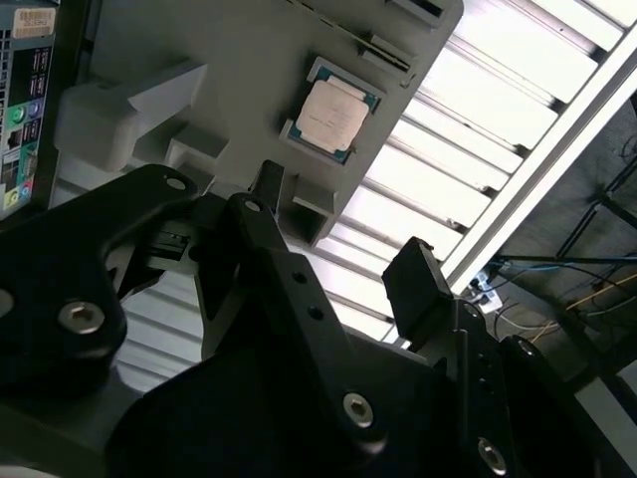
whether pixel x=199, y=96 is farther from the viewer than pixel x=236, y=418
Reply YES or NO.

YES

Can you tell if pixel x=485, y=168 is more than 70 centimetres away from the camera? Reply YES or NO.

NO

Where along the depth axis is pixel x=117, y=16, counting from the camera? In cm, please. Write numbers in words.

twenty-six centimetres

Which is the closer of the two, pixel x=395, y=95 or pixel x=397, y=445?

pixel x=397, y=445

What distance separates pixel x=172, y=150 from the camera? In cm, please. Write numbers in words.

twenty-seven centimetres

